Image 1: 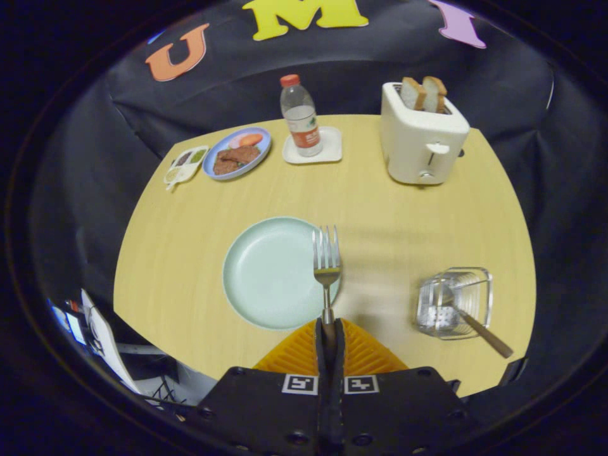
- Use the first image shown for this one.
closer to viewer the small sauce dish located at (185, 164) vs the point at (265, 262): The point at (265, 262).
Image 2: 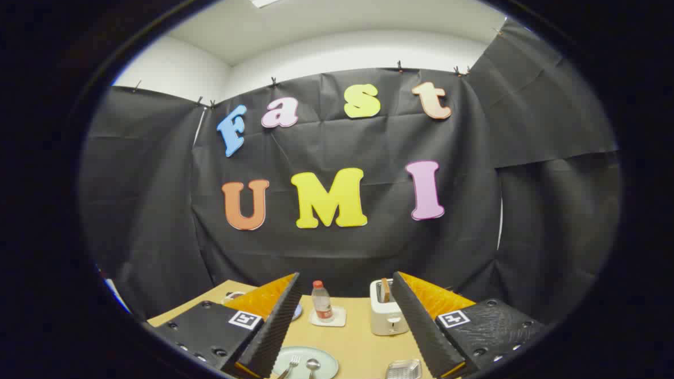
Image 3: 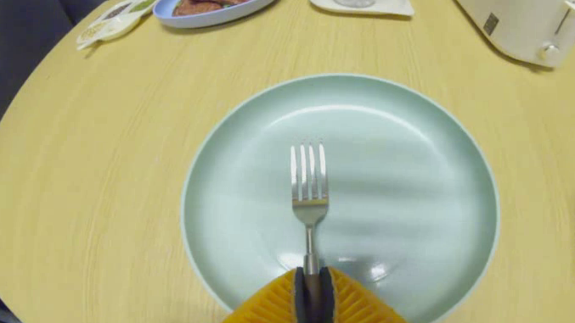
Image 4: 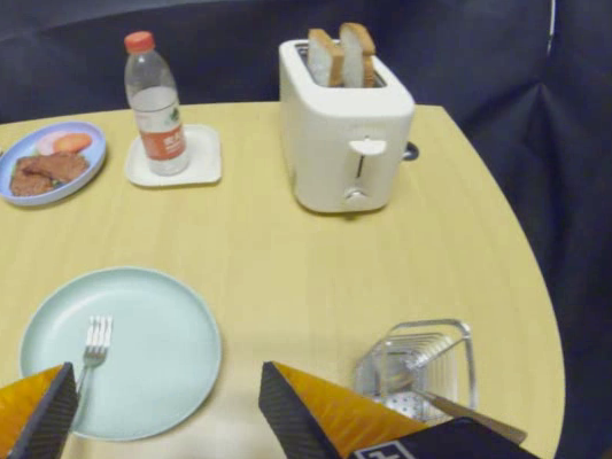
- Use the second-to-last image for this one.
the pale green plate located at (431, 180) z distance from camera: 6.7 in.
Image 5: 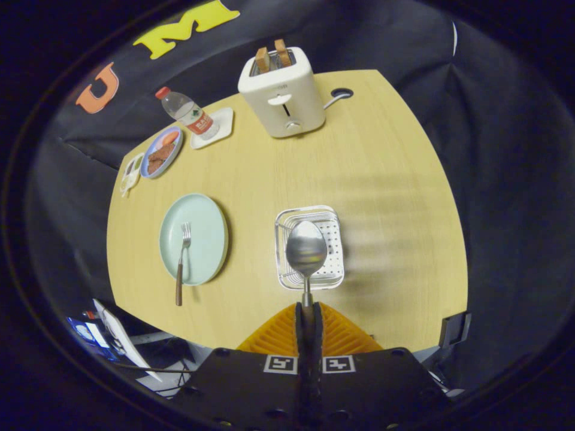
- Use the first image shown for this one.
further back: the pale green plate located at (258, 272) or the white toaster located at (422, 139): The pale green plate.
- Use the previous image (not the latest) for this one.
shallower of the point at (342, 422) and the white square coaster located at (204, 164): The point at (342, 422).
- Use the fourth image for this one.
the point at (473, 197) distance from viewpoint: 20.3 in.
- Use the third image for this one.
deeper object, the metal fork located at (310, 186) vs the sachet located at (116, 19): The sachet.
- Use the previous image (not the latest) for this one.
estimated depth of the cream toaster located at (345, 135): 14.3 in.
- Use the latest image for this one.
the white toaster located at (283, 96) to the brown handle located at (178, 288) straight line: 17.2 in.
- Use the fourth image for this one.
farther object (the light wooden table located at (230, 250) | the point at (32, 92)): The point at (32, 92).
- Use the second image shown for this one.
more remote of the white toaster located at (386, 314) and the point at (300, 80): The point at (300, 80).
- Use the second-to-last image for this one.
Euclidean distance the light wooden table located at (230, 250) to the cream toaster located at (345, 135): 7.7 in.
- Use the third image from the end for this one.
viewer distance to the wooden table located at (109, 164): 8.2 in.
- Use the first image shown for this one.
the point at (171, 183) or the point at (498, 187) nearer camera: The point at (498, 187).
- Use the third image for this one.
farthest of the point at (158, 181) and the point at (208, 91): The point at (208, 91).
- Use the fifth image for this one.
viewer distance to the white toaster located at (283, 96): 9.8 in.
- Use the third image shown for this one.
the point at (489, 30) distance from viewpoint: 9.2 in.
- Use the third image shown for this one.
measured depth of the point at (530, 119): 7.6 in.
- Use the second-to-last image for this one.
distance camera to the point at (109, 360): 11.7 in.
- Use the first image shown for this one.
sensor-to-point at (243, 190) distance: 17.5 in.
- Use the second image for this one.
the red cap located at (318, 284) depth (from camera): 19.3 in.
